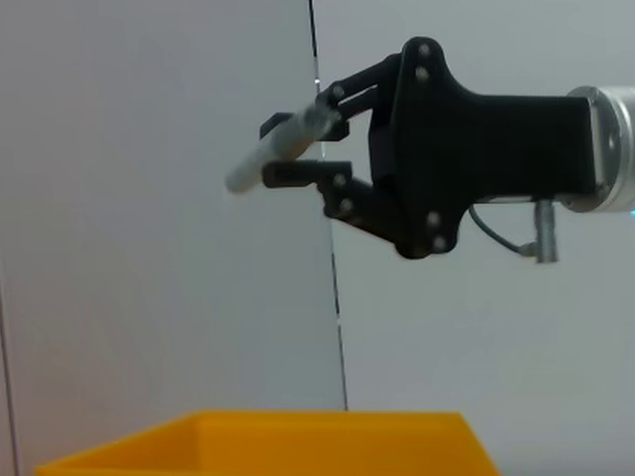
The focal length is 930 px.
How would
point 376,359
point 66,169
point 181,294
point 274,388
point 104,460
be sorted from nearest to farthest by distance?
1. point 104,460
2. point 66,169
3. point 181,294
4. point 274,388
5. point 376,359

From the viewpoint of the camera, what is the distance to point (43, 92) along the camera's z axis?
58.0cm

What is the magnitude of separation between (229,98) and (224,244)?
4.78 inches

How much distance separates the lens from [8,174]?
54.8 centimetres

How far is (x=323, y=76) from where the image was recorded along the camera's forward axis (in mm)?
893

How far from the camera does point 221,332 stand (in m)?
0.71

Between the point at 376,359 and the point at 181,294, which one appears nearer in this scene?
the point at 181,294

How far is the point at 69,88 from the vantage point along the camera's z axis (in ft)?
1.97

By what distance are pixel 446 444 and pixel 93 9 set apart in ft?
1.20

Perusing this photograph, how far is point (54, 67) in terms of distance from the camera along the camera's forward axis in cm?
59.0

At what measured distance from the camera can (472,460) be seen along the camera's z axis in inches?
19.89

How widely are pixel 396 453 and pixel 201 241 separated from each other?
0.837 feet

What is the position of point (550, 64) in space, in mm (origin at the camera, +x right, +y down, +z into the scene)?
(202, -151, 807)

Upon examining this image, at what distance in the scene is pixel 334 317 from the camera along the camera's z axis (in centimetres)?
88.0

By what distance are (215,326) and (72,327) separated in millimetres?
151

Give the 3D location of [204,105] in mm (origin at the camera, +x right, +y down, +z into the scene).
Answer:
(-87, -103, 728)

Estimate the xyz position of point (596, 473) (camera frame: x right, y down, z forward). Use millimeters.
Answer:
(242, 205, 794)

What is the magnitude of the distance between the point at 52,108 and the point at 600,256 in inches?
18.28

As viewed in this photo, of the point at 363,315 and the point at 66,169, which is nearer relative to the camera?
the point at 66,169

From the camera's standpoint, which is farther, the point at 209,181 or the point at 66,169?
the point at 209,181

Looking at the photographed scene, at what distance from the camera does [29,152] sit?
0.56 meters

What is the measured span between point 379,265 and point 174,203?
0.838ft

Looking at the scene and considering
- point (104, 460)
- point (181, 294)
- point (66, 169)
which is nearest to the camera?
point (104, 460)
